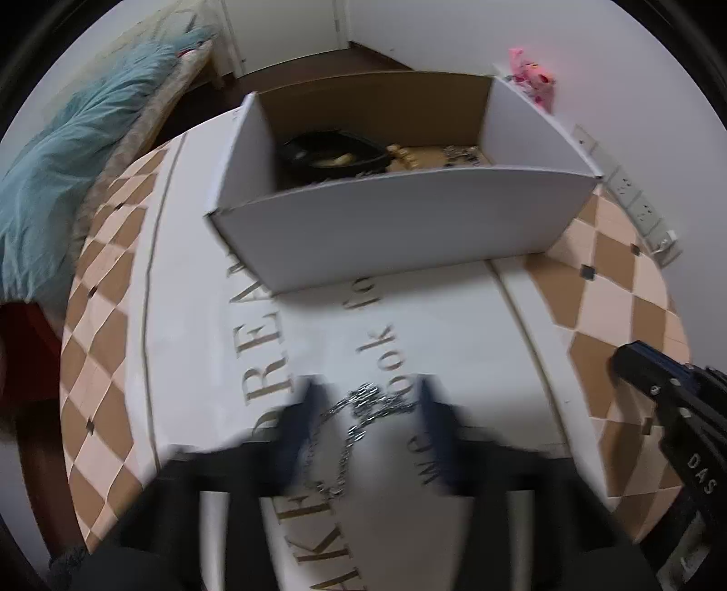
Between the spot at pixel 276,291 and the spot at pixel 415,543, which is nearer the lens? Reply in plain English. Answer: The spot at pixel 415,543 is the nearer one.
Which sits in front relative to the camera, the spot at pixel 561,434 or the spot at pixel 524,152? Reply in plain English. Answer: The spot at pixel 561,434.
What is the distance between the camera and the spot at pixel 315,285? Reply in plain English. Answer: It's 15.0 centimetres away.
